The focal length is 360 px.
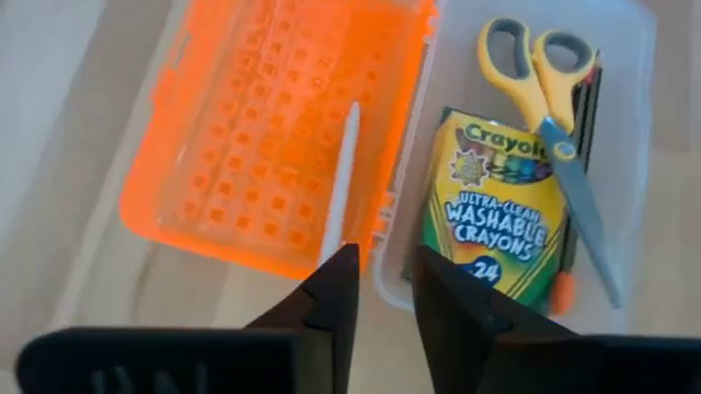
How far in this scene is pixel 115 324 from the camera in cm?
20.9

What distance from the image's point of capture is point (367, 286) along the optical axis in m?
0.217

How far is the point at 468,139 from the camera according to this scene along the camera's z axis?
19.5cm

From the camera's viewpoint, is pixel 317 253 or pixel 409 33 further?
pixel 409 33

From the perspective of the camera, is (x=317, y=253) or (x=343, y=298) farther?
(x=317, y=253)

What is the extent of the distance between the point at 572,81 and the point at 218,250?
0.232 meters

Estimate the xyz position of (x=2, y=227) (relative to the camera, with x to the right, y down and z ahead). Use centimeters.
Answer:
(-21.9, 1.7, 21.9)

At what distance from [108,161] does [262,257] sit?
0.124 metres

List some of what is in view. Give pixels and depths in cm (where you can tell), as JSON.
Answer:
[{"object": "open orange lid", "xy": [209, 143], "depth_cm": 22.7}, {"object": "white pencil", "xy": [341, 181], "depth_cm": 22.5}, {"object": "clear box", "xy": [630, 49]}]

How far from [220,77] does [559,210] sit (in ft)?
0.724

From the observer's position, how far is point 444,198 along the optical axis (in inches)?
7.36

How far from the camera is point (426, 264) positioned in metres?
0.087

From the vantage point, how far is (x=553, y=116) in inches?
7.86

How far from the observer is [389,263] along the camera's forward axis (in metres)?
0.190

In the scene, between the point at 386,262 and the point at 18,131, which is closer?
the point at 386,262

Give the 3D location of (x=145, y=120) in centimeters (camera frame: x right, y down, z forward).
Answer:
(-14.1, -5.4, 23.7)

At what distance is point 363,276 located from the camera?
218mm

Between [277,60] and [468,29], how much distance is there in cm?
13.3
